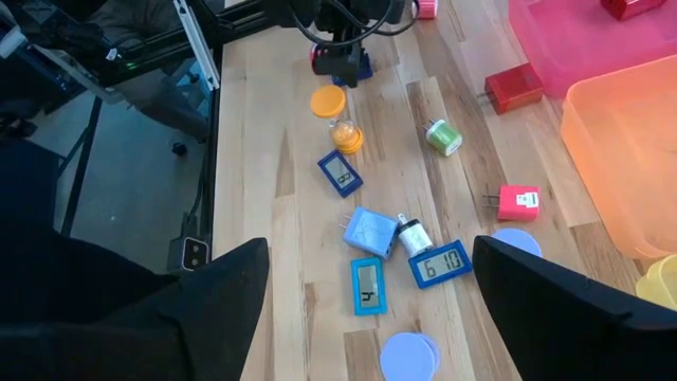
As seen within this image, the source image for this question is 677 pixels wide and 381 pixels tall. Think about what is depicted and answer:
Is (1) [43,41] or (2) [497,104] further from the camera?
(1) [43,41]

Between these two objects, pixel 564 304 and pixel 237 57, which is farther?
pixel 237 57

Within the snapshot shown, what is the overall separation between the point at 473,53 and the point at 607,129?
0.199m

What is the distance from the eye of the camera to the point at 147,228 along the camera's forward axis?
1.653m

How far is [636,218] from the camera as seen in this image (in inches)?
13.81

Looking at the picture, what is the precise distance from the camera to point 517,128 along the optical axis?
425mm

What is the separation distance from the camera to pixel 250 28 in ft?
2.106

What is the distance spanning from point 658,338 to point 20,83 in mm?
3117

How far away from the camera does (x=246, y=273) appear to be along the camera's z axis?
86mm

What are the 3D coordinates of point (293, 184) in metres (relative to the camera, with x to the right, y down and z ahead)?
(-0.073, -0.008, 0.491)

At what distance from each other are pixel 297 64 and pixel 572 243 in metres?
0.477

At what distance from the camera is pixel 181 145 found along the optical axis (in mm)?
1744

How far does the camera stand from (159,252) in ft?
5.161

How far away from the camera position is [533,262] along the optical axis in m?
0.084

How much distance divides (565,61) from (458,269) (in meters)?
0.308

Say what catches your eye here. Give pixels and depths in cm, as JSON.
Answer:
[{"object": "light blue block", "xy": [369, 229], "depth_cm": 40.4}, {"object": "pink plug", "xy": [517, 201], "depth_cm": 36.0}]

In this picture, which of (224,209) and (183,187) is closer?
(224,209)

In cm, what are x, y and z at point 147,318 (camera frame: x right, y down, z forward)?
(-3.4, 2.2, 5.9)
